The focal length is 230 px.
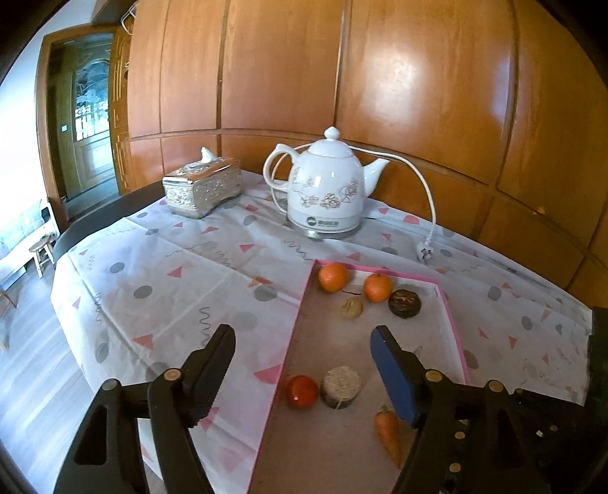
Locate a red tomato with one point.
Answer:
(301, 391)

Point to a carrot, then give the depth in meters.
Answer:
(390,433), 0.148 meters

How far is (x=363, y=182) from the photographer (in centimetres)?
39.4

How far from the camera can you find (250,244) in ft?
1.288

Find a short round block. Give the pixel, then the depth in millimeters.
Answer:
(341, 387), 175 millimeters

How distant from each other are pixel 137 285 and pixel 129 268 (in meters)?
0.057

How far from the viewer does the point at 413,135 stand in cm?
40.1

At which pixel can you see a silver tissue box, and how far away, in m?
(201, 188), 0.443 m

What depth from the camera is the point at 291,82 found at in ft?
1.467

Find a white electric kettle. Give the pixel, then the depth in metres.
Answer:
[327, 186], 0.371 metres

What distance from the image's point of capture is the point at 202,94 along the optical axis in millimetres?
557

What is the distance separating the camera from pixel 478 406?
0.056m

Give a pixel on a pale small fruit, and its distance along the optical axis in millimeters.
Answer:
[352,308], 270 millimeters

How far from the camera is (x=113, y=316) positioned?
0.762 ft

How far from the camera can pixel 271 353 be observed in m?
0.230

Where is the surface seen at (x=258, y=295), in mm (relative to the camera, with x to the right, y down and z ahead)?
(-57, 40, 298)

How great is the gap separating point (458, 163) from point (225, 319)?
20.57 inches

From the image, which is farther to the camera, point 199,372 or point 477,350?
point 477,350

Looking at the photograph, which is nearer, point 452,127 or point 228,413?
point 228,413

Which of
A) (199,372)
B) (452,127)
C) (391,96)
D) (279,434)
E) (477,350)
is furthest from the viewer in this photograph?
(391,96)

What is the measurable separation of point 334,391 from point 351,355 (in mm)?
64

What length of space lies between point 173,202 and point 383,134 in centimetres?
49.7

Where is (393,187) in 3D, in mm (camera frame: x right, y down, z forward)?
(210, -174, 483)
